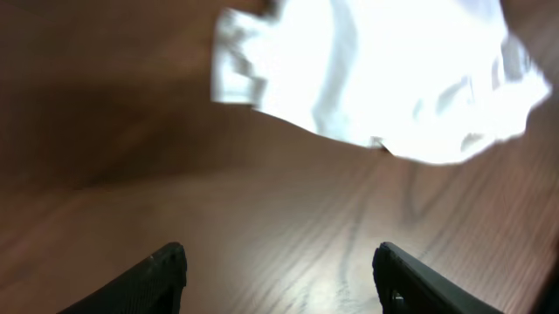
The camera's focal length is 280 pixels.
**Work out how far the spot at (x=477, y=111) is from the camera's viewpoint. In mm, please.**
277

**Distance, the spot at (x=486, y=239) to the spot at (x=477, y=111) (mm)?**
125

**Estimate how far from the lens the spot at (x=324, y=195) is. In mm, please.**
246

